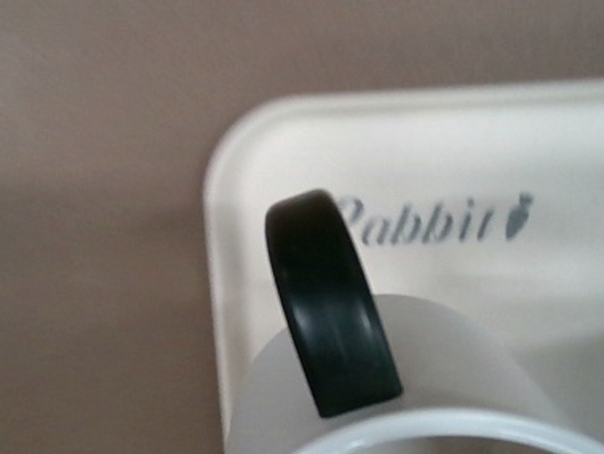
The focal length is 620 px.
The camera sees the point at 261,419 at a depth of 14.2 cm.
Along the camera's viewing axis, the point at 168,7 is 22.0 cm out.
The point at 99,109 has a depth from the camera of 22.4 cm.
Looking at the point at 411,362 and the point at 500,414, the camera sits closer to the point at 500,414.
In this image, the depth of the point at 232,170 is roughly 22.3 cm.
